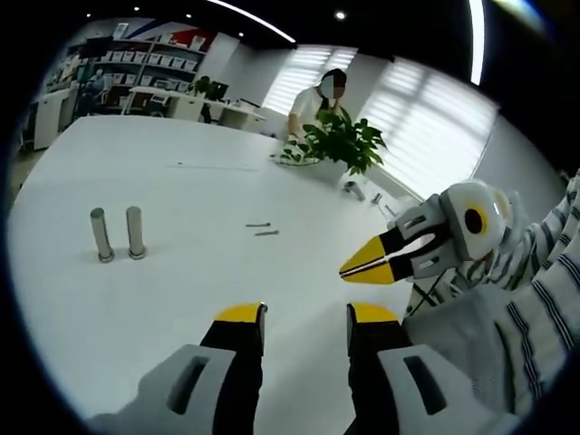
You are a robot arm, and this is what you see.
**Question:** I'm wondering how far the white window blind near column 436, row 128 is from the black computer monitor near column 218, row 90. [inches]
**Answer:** about 140.6 in

